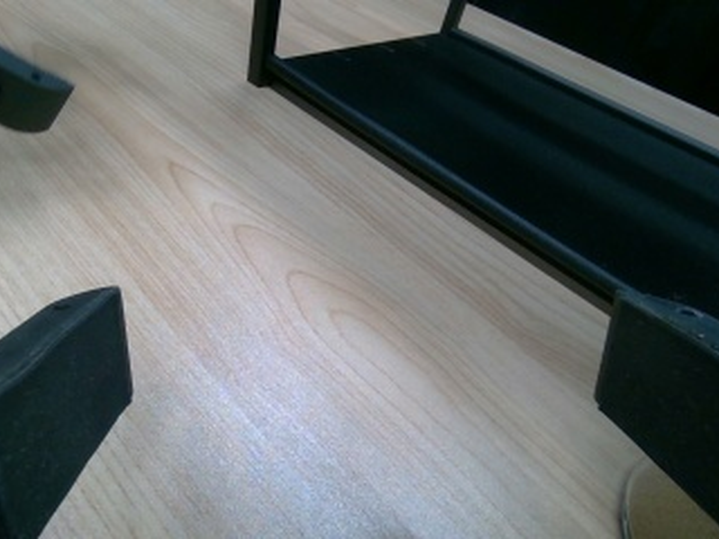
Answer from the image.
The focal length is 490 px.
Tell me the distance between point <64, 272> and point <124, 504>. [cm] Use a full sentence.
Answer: Point <64, 272> and point <124, 504> sit about 10.6 centimeters from each other.
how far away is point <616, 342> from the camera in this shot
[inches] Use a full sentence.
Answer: In camera coordinates, point <616, 342> has a depth of 3.7 inches.
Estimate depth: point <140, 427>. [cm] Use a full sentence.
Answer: Measured from the camera, point <140, 427> is 16.2 centimeters away.
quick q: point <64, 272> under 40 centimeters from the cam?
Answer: yep
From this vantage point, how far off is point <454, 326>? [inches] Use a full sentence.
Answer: Point <454, 326> has a depth from the camera of 9.2 inches.
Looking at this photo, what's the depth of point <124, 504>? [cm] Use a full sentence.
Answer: From the viewpoint of this photo, point <124, 504> is 14.4 centimeters away.
